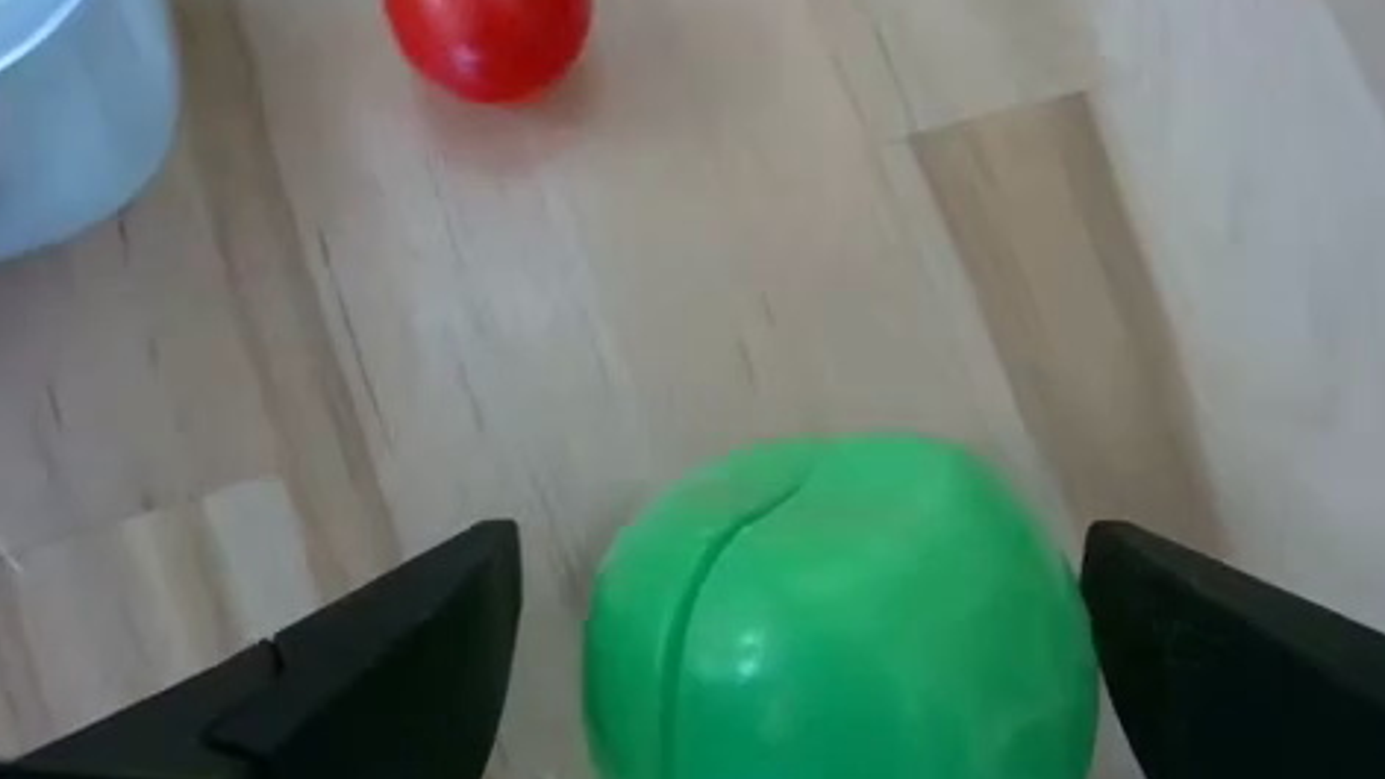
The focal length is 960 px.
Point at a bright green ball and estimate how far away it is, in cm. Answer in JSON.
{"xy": [842, 657], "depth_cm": 8.1}
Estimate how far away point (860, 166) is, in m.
0.14
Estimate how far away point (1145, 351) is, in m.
0.14
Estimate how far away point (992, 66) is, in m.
0.15
